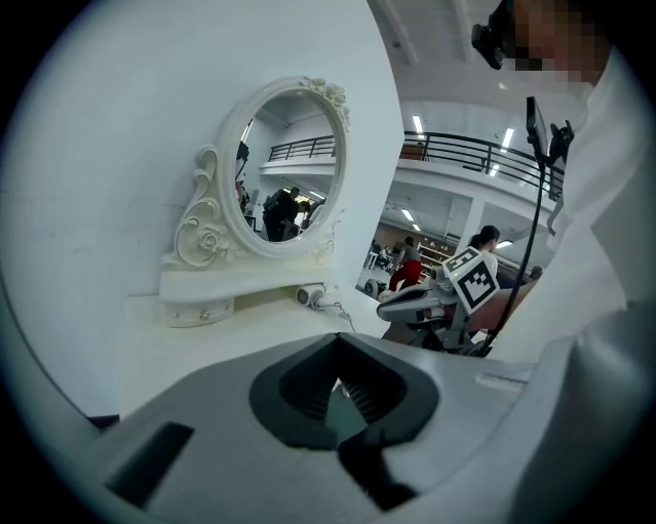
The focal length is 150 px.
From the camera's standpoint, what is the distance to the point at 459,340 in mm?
210

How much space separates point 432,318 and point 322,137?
15.486ft

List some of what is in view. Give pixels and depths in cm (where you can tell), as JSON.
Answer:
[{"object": "hair dryer", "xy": [310, 296], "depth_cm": 56.1}, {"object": "mirror", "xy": [293, 169]}, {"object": "bench", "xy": [227, 329], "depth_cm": 34.9}]

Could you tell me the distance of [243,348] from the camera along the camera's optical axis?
0.320 meters

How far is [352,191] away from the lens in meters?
0.788

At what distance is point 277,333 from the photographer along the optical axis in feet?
1.340

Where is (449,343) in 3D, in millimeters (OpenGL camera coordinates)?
(219, -148, -218)

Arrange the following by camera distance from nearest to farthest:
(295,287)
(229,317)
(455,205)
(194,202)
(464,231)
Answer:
1. (194,202)
2. (229,317)
3. (295,287)
4. (464,231)
5. (455,205)

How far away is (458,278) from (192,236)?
1.855 feet

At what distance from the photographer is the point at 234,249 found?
449 mm

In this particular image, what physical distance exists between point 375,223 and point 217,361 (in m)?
1.299

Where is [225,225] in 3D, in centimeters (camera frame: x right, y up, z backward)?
(-29.6, 10.6, -39.5)

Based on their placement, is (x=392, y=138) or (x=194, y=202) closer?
(x=194, y=202)

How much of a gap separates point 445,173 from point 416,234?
316.2cm

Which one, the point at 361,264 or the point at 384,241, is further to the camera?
the point at 384,241

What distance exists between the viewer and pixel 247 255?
1.613 ft

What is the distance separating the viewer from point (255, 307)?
48.1cm

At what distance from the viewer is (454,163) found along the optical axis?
2.650 metres
